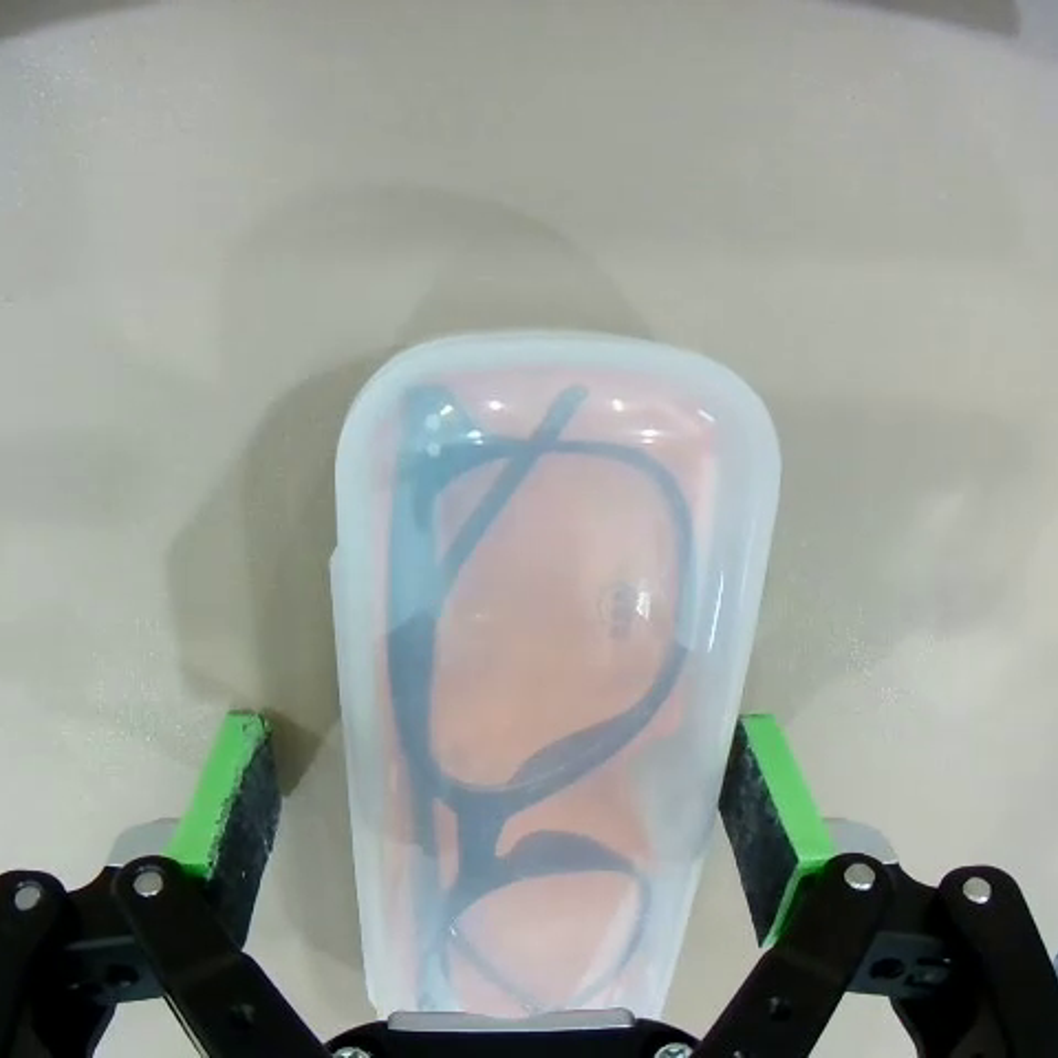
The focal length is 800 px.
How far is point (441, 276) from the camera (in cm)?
12.2
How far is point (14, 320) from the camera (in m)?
0.126
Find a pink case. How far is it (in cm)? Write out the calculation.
Position in the image: (556, 664)
Edges: (338, 670), (743, 678)
Span in the image = √((743 - 338)² + (678 - 670)²) = 405 px
Actual span ≈ 6.6 cm
Distance = focal length · actual span / span in the image = 800 · 6.6 / 405 = 13.0 cm
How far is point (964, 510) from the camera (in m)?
0.126
